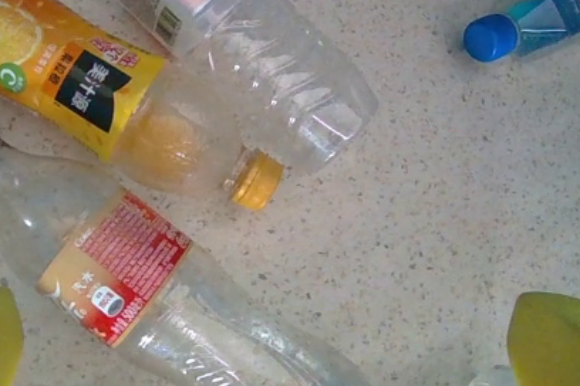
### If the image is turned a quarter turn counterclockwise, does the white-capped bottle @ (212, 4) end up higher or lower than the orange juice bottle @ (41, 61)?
Higher

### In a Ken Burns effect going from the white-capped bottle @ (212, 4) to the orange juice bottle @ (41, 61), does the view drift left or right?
Left

